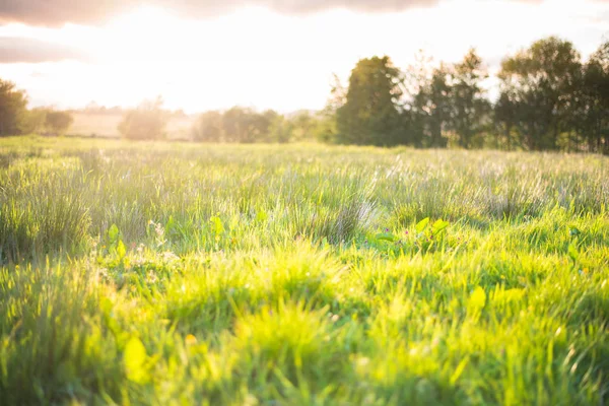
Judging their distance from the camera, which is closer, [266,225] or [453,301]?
[453,301]

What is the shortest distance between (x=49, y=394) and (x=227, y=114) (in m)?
61.5

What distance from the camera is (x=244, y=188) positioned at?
4.49 metres

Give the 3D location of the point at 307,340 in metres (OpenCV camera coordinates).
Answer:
(0.01, 0.52, 1.38)

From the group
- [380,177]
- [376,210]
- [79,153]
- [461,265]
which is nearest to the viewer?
[461,265]

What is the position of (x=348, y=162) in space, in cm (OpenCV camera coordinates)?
(95, -87, 796)

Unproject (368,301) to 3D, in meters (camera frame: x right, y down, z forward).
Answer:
(0.33, 0.51, 1.89)

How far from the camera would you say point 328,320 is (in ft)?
5.43

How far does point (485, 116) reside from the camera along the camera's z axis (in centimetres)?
3422

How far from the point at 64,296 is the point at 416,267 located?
1.87 metres

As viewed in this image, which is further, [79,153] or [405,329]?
[79,153]

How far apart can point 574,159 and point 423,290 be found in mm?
10871

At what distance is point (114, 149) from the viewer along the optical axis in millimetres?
11352

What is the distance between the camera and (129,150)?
11.0m

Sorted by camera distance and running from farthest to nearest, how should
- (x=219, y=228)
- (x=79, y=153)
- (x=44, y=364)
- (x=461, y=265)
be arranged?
1. (x=79, y=153)
2. (x=219, y=228)
3. (x=461, y=265)
4. (x=44, y=364)

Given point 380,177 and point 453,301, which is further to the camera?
point 380,177

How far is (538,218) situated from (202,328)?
3573mm

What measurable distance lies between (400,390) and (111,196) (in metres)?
3.55

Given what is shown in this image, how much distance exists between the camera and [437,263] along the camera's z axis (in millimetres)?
2346

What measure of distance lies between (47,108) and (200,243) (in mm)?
44773

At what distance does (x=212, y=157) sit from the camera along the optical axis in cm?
965

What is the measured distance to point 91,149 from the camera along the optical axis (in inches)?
438

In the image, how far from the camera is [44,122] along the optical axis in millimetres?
33156
